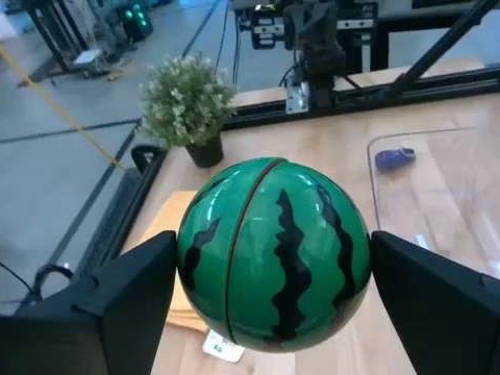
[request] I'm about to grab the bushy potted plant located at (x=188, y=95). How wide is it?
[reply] 15.0 centimetres
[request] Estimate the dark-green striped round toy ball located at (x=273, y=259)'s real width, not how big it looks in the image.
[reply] 5.5 centimetres
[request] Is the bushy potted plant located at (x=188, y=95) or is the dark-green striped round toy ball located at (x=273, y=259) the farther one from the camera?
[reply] the bushy potted plant
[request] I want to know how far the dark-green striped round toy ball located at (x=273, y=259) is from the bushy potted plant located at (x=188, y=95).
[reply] 51.9 centimetres
